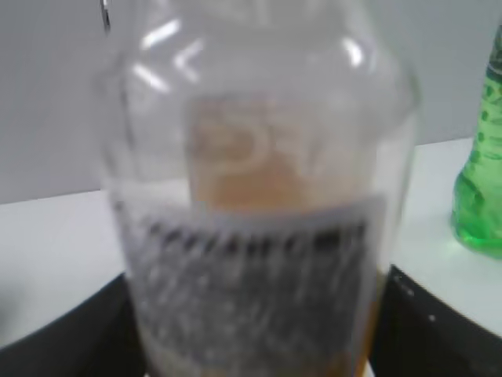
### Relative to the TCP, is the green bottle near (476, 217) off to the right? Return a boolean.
true

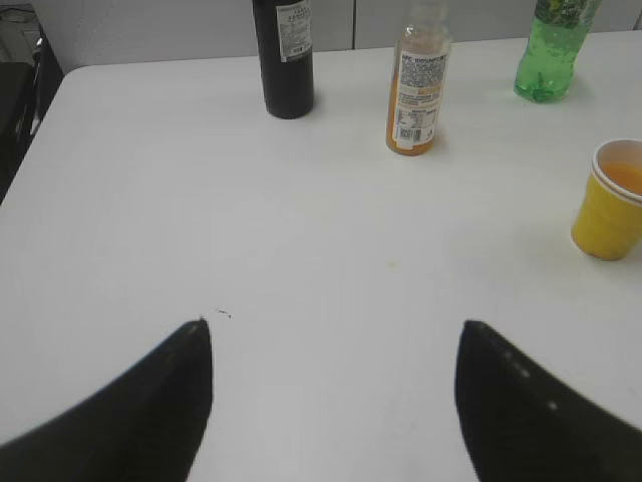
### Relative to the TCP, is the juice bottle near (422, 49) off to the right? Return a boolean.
true

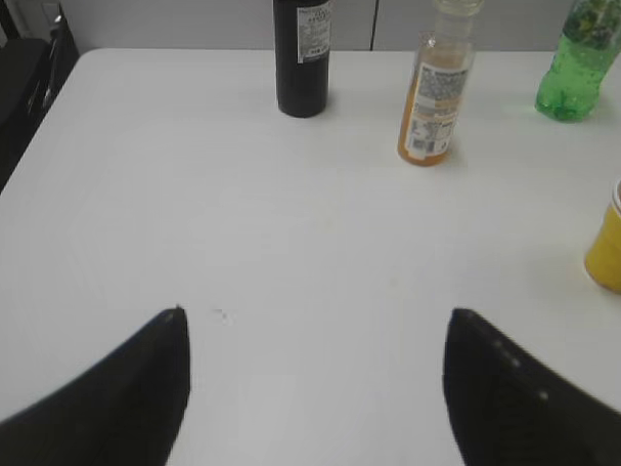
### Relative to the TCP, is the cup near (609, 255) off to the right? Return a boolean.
true

